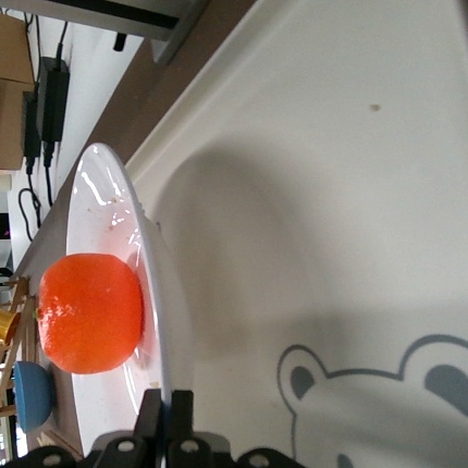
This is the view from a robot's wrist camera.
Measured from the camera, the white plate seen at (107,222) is 27.3 centimetres away.
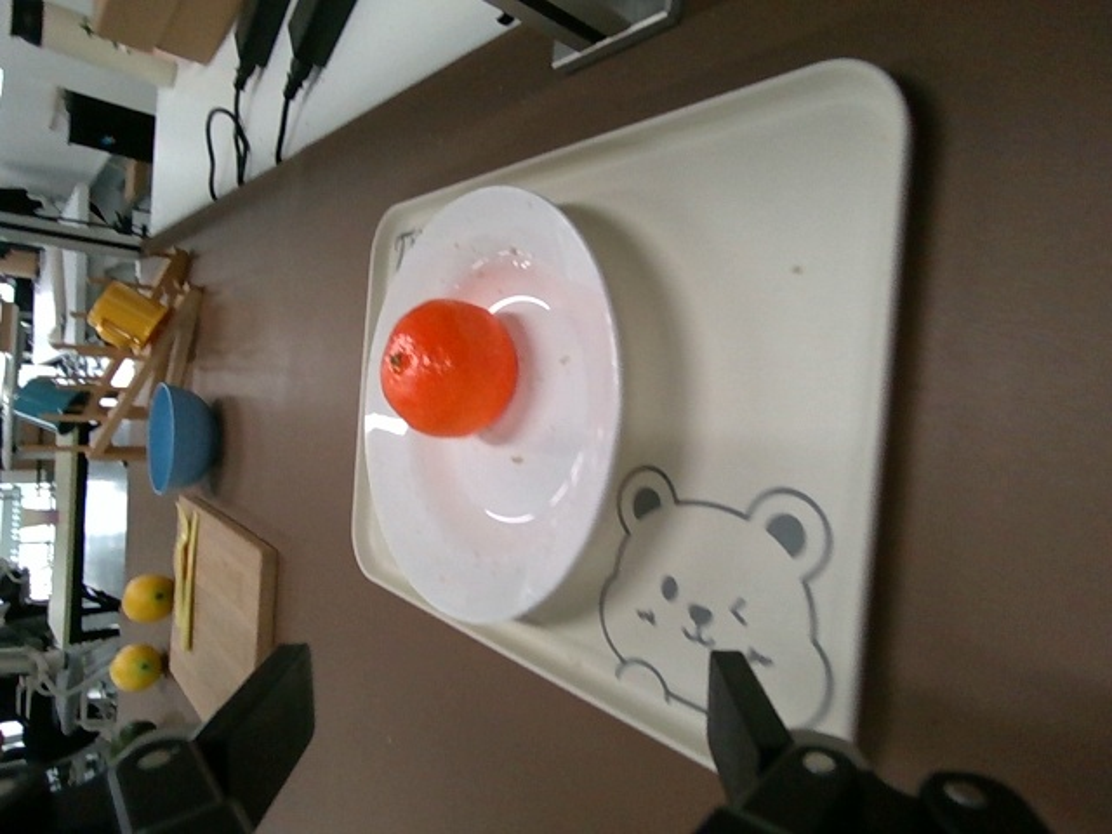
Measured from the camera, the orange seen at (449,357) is 33.4 centimetres away.
